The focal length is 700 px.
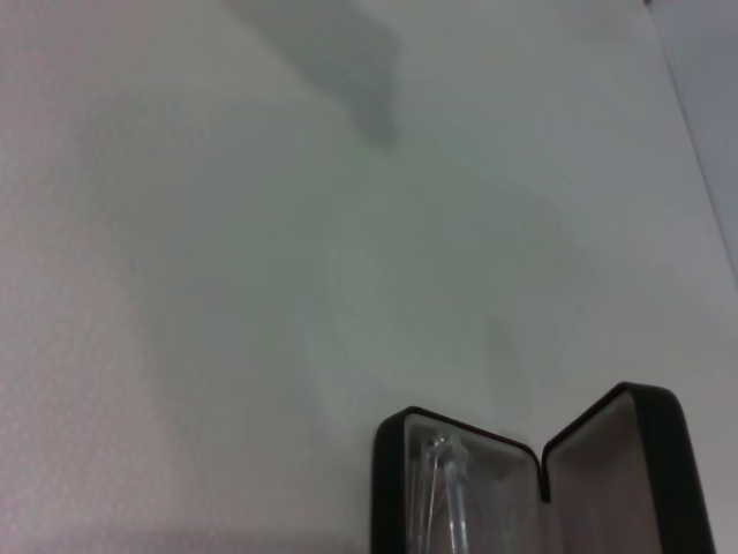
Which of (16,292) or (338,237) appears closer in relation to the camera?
(16,292)

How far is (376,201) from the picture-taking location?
274mm

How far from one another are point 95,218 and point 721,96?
0.502 metres

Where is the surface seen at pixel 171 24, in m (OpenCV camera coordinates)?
(-0.071, -0.087, 0.242)

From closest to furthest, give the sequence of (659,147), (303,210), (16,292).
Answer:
1. (16,292)
2. (303,210)
3. (659,147)

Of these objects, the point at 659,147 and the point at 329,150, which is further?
the point at 659,147

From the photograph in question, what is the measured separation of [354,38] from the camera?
12.19 inches

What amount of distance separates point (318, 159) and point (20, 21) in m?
0.105

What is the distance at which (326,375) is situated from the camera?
0.222 m

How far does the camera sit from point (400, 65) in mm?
322

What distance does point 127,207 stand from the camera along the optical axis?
0.660ft

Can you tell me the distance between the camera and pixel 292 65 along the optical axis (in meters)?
0.276

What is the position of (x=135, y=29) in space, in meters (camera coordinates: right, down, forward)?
(-0.079, -0.081, 0.230)

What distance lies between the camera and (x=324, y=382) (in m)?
0.220

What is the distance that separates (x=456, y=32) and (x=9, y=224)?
10.15 inches

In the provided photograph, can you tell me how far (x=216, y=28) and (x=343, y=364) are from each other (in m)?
0.131

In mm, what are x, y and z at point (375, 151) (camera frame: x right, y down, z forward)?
(-1, -52, 287)

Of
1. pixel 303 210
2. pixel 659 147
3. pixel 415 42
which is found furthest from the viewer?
pixel 659 147

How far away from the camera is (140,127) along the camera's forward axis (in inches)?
8.45

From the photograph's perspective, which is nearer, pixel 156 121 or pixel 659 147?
pixel 156 121

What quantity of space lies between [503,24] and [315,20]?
6.02 inches

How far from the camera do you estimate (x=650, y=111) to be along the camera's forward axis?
0.513 meters
